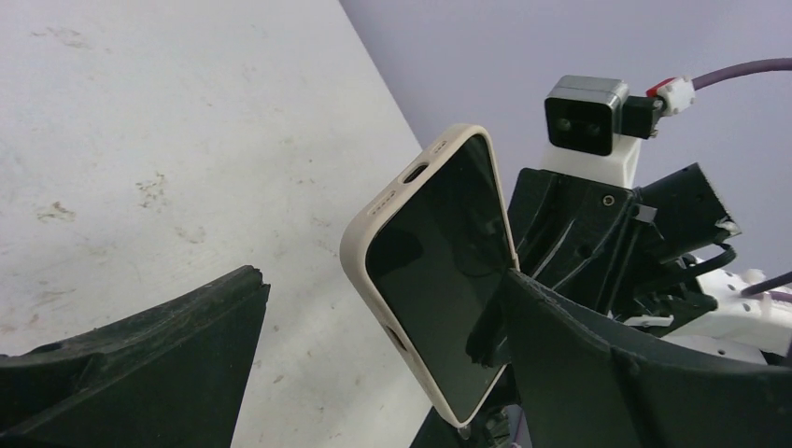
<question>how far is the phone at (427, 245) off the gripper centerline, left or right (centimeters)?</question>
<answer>1.7 to the right</answer>
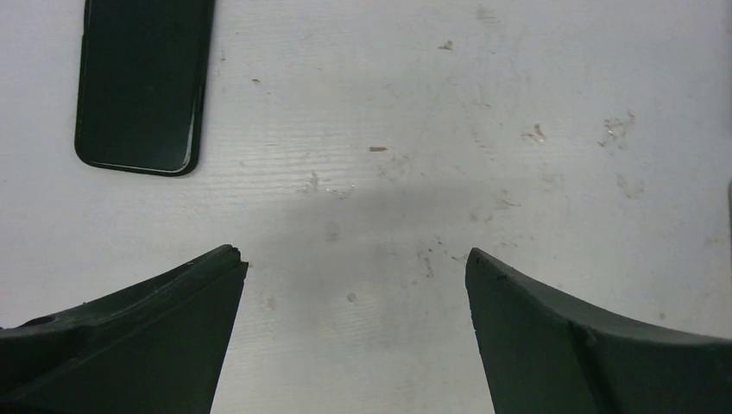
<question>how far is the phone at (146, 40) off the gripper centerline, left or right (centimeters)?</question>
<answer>13.8 to the left</answer>
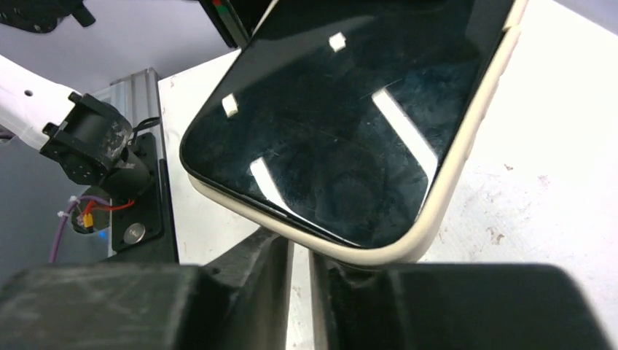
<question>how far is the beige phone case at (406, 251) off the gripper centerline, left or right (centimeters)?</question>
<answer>2.3 to the right</answer>
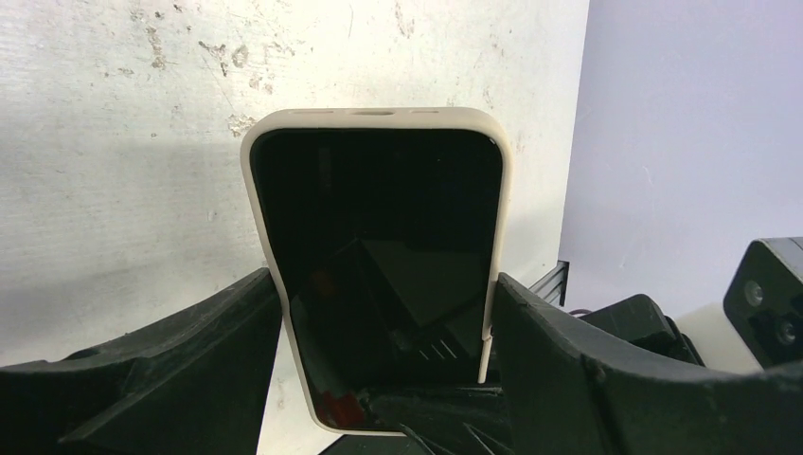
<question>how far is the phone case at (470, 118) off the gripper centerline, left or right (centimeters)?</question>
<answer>2.3 to the right</answer>
